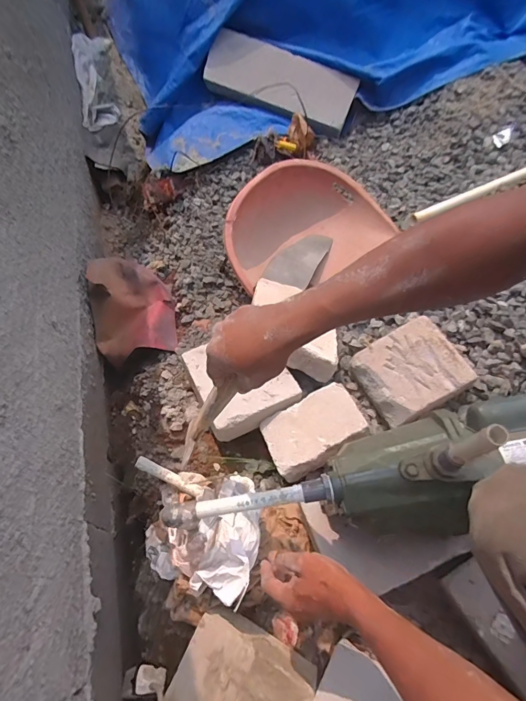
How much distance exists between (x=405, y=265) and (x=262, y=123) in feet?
4.03

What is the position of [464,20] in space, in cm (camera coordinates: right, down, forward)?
(64.0, -105.1, 119.5)

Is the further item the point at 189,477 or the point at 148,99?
the point at 148,99

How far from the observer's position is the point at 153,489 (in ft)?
2.57

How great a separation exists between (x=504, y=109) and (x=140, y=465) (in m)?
1.33

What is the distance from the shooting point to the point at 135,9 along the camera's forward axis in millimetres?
1461

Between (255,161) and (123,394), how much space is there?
82.9cm

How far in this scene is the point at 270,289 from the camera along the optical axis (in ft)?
2.85

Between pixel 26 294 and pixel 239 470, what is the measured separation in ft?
1.72

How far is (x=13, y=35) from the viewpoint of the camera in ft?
2.67

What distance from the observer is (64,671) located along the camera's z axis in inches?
19.70

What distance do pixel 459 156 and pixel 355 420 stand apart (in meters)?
0.86

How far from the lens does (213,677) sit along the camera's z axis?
57.0cm

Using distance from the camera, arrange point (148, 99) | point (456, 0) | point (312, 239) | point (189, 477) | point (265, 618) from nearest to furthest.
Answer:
1. point (265, 618)
2. point (189, 477)
3. point (312, 239)
4. point (456, 0)
5. point (148, 99)

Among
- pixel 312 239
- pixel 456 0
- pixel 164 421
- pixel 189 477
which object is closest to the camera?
pixel 189 477

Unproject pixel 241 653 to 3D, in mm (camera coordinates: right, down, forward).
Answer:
(-33, 462, 573)

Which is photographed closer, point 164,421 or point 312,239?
point 164,421

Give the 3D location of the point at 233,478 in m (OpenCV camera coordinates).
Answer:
(-0.052, 0.222, 0.649)

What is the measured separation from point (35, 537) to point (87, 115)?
1.60m

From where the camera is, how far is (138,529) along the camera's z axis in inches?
38.90

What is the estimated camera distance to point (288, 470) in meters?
0.71

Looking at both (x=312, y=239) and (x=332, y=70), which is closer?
(x=312, y=239)

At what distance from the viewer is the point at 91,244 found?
3.889ft
